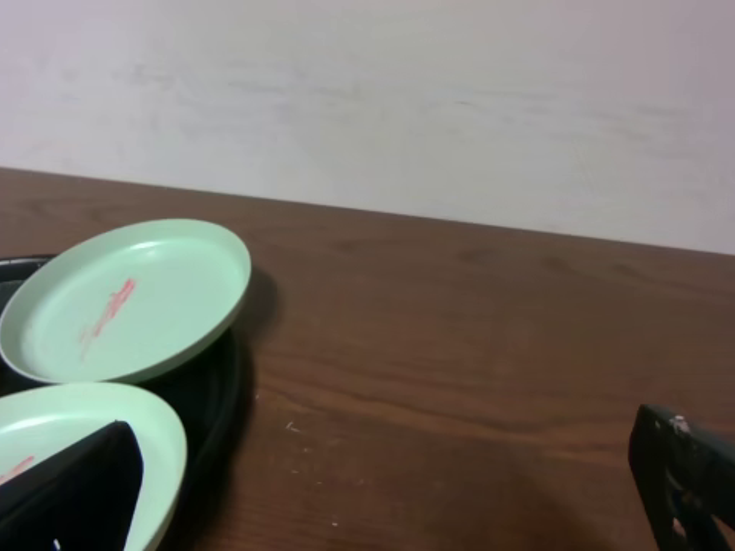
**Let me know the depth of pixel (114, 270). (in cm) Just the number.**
42.0

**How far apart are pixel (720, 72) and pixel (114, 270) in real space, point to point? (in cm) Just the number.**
60.7

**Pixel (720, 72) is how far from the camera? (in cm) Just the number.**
49.1

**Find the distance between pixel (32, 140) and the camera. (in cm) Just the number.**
67.0

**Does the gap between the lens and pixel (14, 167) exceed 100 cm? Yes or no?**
no

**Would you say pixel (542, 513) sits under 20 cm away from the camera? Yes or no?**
no

